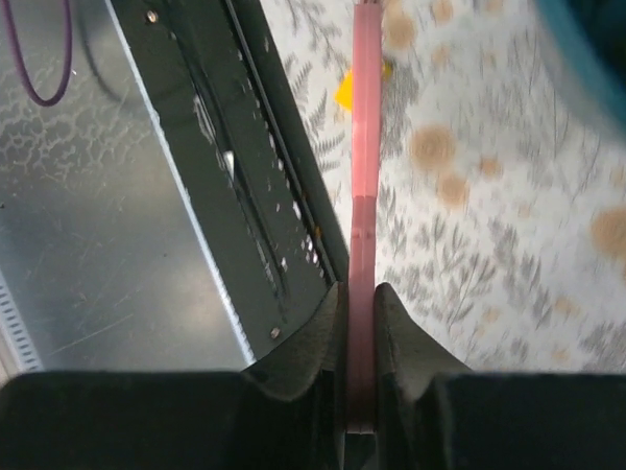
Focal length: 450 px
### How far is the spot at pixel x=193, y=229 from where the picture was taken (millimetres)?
Its depth is about 517 mm.

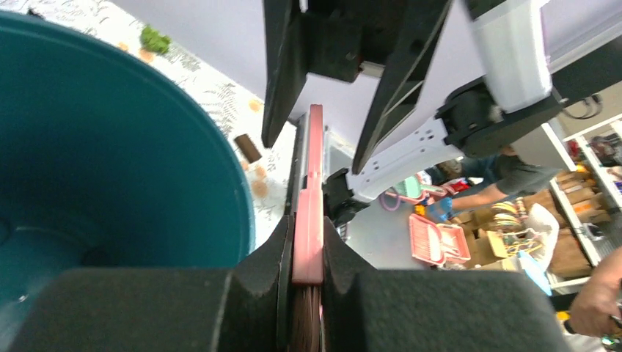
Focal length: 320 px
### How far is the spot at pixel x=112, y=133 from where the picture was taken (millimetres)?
Its depth is about 284 mm.

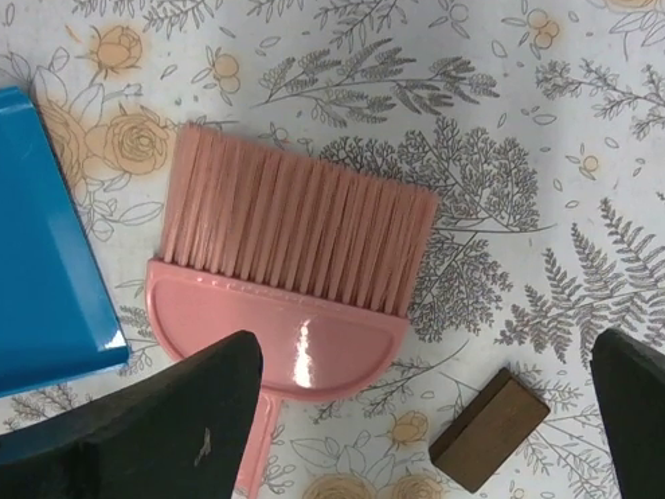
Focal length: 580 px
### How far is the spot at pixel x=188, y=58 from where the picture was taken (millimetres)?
Its depth is about 268 mm.

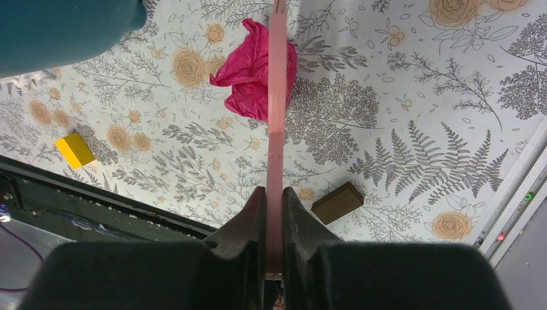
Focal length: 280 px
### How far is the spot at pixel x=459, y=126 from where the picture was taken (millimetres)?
Its depth is about 280 mm.

